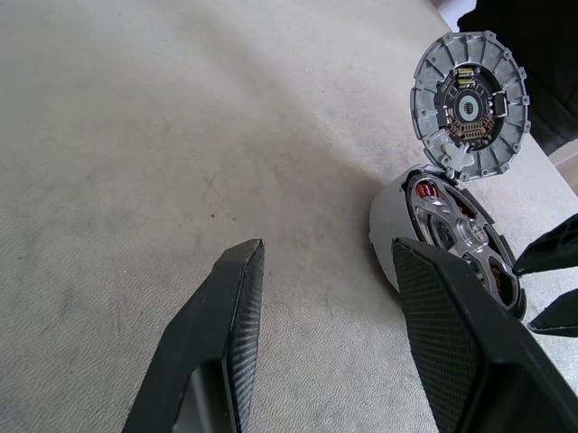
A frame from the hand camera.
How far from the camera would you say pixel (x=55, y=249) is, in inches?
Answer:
3.9 in
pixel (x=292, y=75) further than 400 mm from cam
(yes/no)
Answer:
no
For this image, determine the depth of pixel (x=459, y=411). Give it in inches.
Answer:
2.5 in
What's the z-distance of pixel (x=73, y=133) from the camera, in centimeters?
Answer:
12.1 cm
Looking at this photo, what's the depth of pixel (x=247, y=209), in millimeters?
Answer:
144 mm
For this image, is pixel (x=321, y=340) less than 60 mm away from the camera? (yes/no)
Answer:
no
